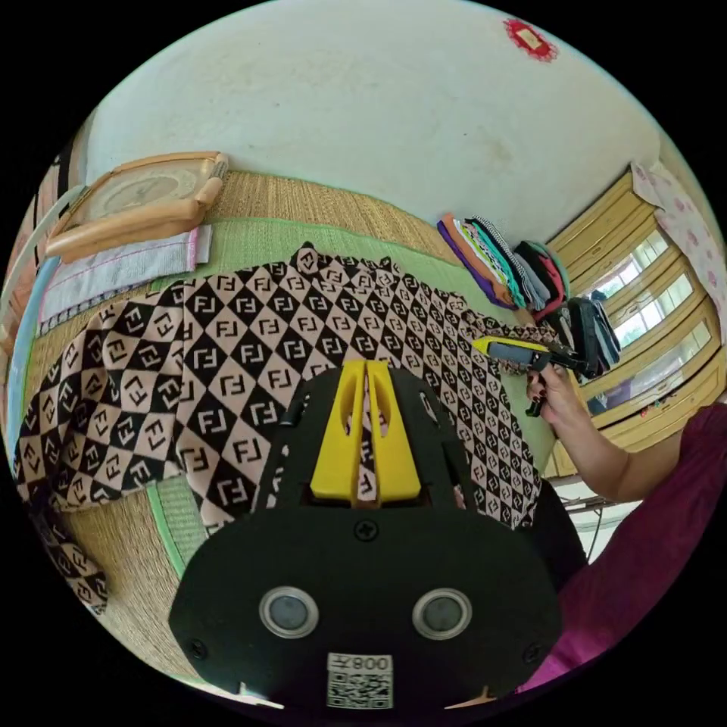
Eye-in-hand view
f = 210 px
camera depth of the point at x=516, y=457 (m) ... 0.394
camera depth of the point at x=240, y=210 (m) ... 0.348
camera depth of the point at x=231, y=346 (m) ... 0.233
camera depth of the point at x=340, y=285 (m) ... 0.365
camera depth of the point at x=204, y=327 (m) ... 0.218
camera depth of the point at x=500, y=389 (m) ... 0.468
